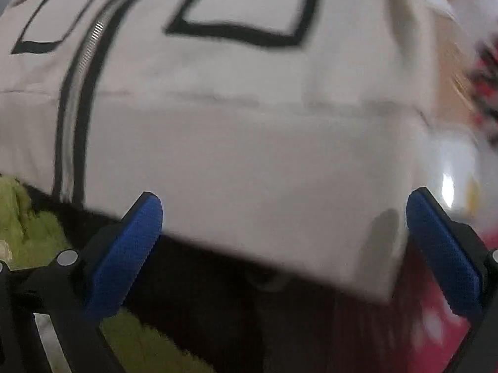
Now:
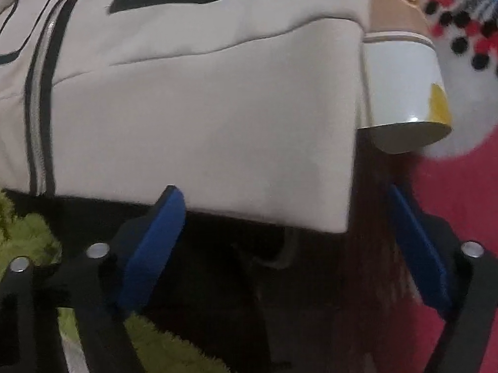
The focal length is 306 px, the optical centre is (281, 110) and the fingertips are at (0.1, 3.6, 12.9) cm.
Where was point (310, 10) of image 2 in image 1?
[382, 95]
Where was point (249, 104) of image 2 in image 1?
[312, 175]
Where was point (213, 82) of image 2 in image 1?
[276, 142]
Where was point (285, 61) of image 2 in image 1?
[350, 140]
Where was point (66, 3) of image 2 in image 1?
[116, 9]
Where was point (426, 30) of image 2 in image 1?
[470, 122]
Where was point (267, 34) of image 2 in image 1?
[335, 107]
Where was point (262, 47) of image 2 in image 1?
[328, 120]
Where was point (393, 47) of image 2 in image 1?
[448, 143]
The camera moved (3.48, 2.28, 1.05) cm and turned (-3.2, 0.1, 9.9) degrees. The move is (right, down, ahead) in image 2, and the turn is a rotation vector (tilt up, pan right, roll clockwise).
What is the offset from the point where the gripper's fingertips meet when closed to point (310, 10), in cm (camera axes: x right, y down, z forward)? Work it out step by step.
Match in image 1: (382, 95)
Lens distortion: small
Without the rotation = (382, 95) rotated by (3.2, -0.1, -9.9) degrees = (376, 61)
Parallax in x = 376 - 310 = 66 px
Pixels from centre = 376 - 281 = 95 px
Depth = (focal length * move right - pixels from centre * move ahead) / parallax = (306 * 3.48 - 95 * 1.05) / 66 = (1064.88 - 99.75) / 66 = 965.13 / 66 = 14.6 cm
Right of the camera ≈ 1.4 cm
Down from the camera ≈ -4.9 cm
From the fingertips = (right, down, depth) - fingertips = (1.4, -4.9, 14.6) - (0.1, 3.6, 12.9) = (1.3, -8.5, 1.7) cm
Between the fingers? no
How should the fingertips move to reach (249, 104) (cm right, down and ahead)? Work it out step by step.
Match in image 1: (312, 175)
Lens distortion: small
Without the rotation = (312, 175) rotated by (3.2, -0.1, -9.9) degrees = (320, 151)
Parallax in x = 320 - 249 = 71 px
Pixels from centre = 320 - 281 = 39 px
Depth = (focal length * move right - pixels from centre * move ahead) / parallax = (306 * 3.48 - 39 * 1.05) / 71 = (1064.88 - 40.95) / 71 = 1023.93 / 71 = 14.4 cm
Right of the camera = (x - centre x) * depth / focal length = (249 - 281) * 14.4 / 306 = -1.5 cm
Down from the camera = (y - centre y) * depth / focal length = (104 - 110) * 14.4 / 306 = -0.3 cm
From the fingertips = (right, down, depth) - fingertips = (-1.5, -0.3, 14.4) - (0.1, 3.6, 12.9) = (-1.6, -3.9, 1.5) cm
Between the fingers? no
